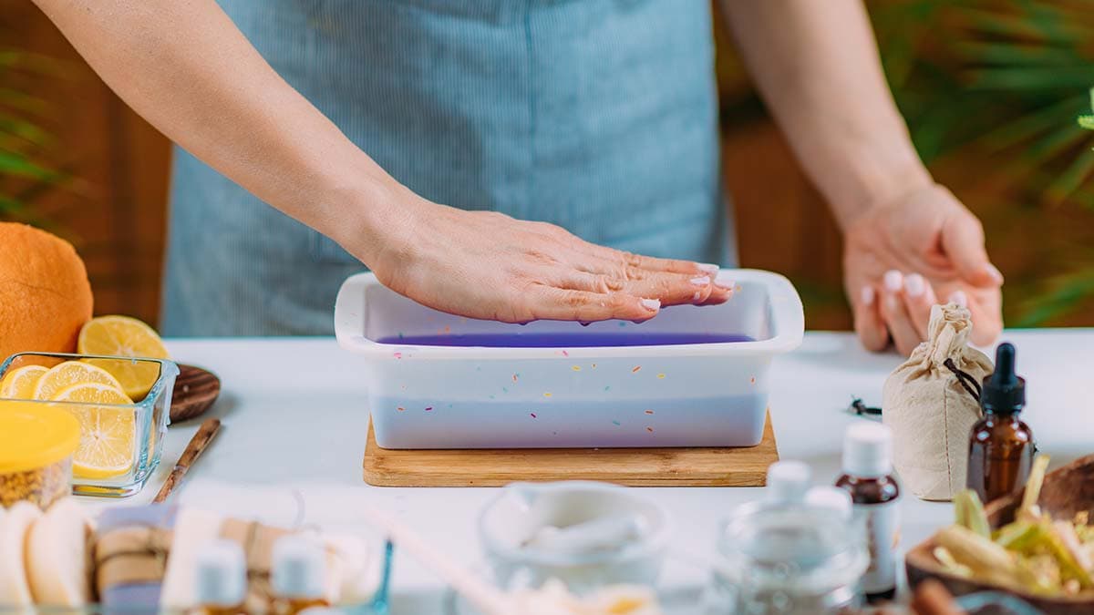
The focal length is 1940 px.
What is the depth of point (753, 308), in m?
1.133
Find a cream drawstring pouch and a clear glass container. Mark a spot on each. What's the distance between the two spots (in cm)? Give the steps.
Cream drawstring pouch: at (936, 406), depth ≈ 98.8 cm
Clear glass container: at (788, 561), depth ≈ 84.5 cm
Difference across the image ≈ 11.2 cm
Depth difference = 98.8 − 84.5 = 14.3 cm
Total distance = √(difference across the image² + depth difference²) = √(11.2² + 14.3²) = 18.2 cm
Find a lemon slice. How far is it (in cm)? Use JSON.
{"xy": [102, 430], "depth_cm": 101.1}
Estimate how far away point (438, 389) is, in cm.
104.1
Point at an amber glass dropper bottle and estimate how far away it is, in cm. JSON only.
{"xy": [1000, 434], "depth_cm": 94.4}
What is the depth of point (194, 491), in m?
1.035
